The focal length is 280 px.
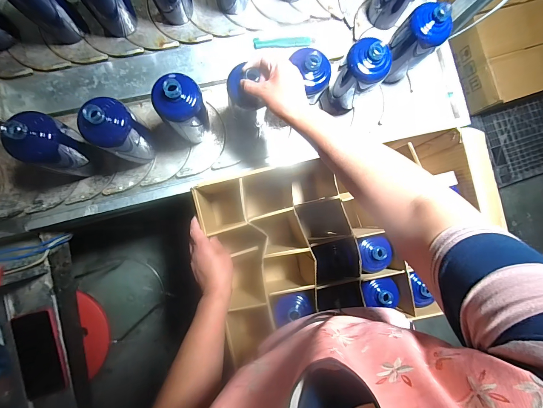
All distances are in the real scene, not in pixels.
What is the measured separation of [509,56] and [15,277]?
176.4cm

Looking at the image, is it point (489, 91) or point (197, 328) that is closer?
point (197, 328)

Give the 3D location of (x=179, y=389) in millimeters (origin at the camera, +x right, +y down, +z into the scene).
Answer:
(-114, 229, 345)

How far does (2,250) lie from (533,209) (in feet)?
6.597

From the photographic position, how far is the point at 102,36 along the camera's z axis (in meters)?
0.604

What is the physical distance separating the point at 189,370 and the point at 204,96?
52.8 centimetres

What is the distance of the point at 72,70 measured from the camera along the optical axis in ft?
1.931

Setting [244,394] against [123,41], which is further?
[123,41]

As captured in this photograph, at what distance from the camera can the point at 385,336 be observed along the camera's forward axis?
24.7 centimetres

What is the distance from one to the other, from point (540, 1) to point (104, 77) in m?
1.523

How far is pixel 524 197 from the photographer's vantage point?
136.2cm

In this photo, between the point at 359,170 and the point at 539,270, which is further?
the point at 359,170

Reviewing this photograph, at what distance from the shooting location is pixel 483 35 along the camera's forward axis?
1.159m

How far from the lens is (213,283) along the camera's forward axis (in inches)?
18.30

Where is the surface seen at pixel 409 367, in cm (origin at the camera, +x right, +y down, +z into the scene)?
(9.8, 11.7, 19.7)

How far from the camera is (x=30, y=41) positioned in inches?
23.27

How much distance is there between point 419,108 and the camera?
65.9cm

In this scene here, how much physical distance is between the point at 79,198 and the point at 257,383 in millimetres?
533

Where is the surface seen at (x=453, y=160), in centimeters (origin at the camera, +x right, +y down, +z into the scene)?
(39.4, -9.3, 59.6)

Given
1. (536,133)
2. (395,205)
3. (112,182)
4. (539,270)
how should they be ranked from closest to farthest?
(539,270) → (395,205) → (112,182) → (536,133)

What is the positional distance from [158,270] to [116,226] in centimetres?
25.6

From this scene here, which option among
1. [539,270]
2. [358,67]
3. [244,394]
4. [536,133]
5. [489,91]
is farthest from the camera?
[536,133]

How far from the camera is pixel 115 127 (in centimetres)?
44.4
